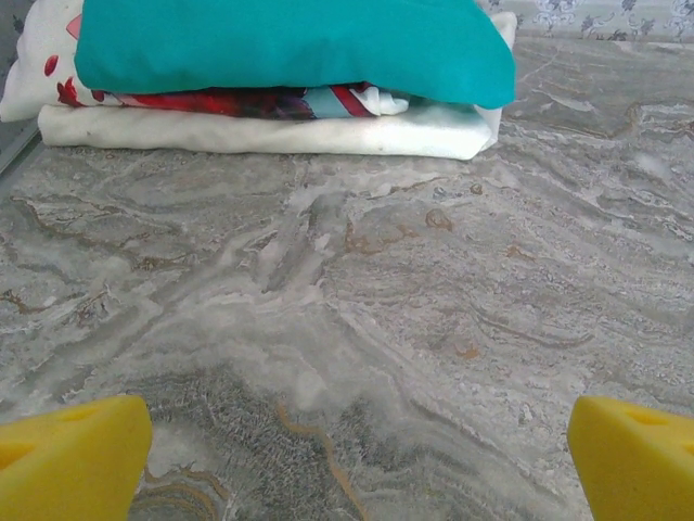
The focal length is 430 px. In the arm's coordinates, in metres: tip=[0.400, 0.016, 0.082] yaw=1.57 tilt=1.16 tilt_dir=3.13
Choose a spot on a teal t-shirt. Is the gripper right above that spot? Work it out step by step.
Teal t-shirt: pixel (293, 45)
Where the gripper would land: (355, 492)
Gap right in the picture ≈ -0.031 m
Gap up in the picture ≈ 0.184 m
Picture right, in the arm's axes = (cos(yaw), sin(yaw)) = (cos(1.57), sin(1.57)) = (0.001, 1.000)
Picture up, in the arm's axes = (-sin(yaw), cos(yaw)) = (-1.000, 0.001)
Move = gap right × picture right + gap up × picture up = -0.031 × (0.001, 1.000) + 0.184 × (-1.000, 0.001) = (-0.184, -0.031) m
Goal = tip + move = (0.400, 0.016) + (-0.184, -0.031) = (0.216, -0.015) m
Length of the move = √((-0.184)² + (-0.031)²) = 0.187 m
Lined up (within 0.02 m)? 0.187 ≥ 0.02, so no
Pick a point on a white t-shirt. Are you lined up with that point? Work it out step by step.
White t-shirt: pixel (272, 132)
Where the gripper would land: (355, 492)
Gap right in the picture ≈ -0.047 m
Gap up in the picture ≈ 0.178 m
Picture right, in the arm's axes = (cos(yaw), sin(yaw)) = (cos(1.57), sin(1.57)) = (0.001, 1.000)
Picture up, in the arm's axes = (-sin(yaw), cos(yaw)) = (-1.000, 0.001)
Move = gap right × picture right + gap up × picture up = -0.047 × (0.001, 1.000) + 0.178 × (-1.000, 0.001) = (-0.178, -0.047) m
Goal = tip + move = (0.400, 0.016) + (-0.178, -0.047) = (0.222, -0.031) m
Length of the move = √((-0.178)² + (-0.047)²) = 0.184 m
Lined up (within 0.02 m)? 0.184 ≥ 0.02, so no
